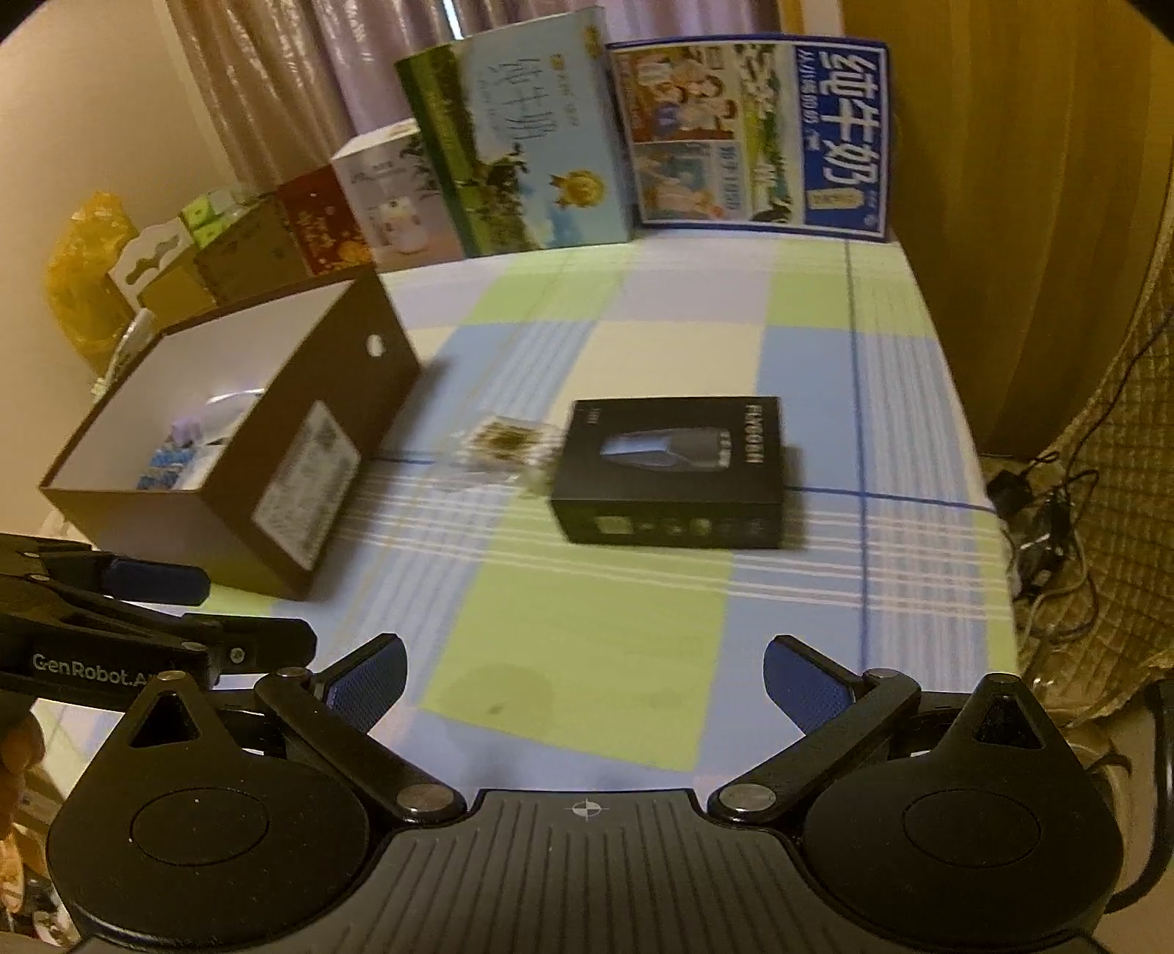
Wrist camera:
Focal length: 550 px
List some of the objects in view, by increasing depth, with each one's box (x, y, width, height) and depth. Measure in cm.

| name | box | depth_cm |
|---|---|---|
| black box | [551, 396, 233, 152] | 28.2 |
| clear plastic packet | [437, 415, 126, 80] | 35.1 |
| brown cardboard box | [41, 268, 379, 330] | 35.2 |
| blue milk carton box | [610, 34, 281, 207] | 42.9 |
| blue milk carton box | [397, 7, 237, 250] | 45.2 |
| black power adapter | [986, 469, 48, 52] | 52.6 |
| white box | [332, 120, 133, 150] | 52.8 |
| clear plastic packet | [91, 308, 67, 93] | 90.7 |

